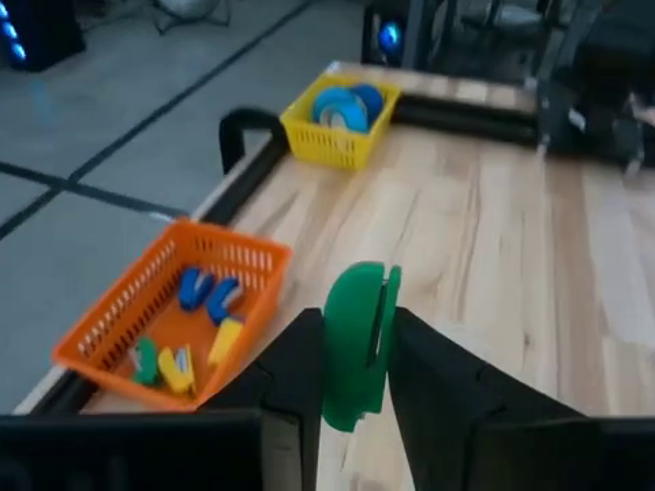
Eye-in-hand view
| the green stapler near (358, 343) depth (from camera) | 10.3 cm |
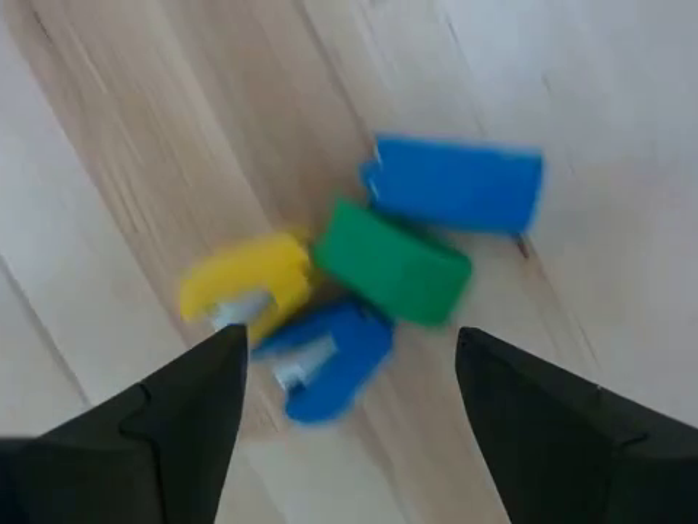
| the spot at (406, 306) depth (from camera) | 11.1 cm |
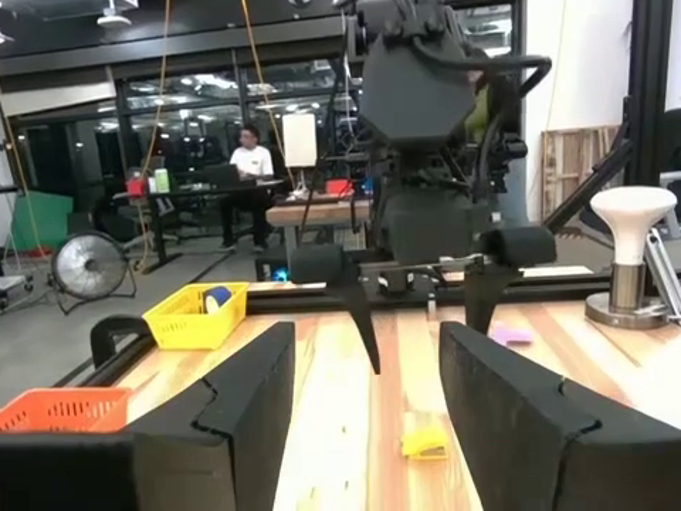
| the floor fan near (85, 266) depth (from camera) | 342.9 cm |
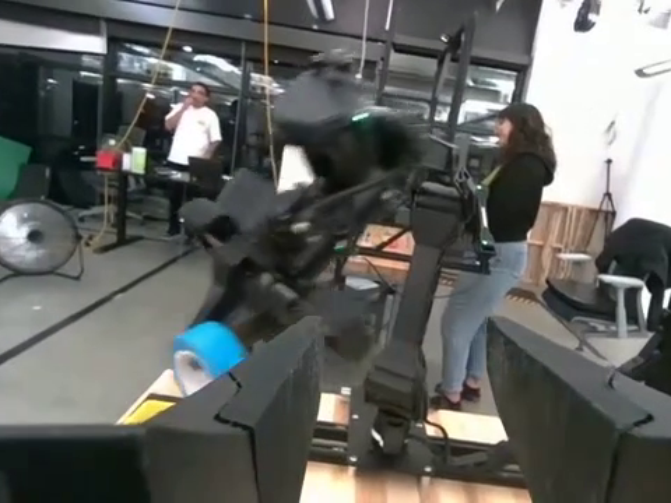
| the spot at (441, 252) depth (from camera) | 61.3 cm |
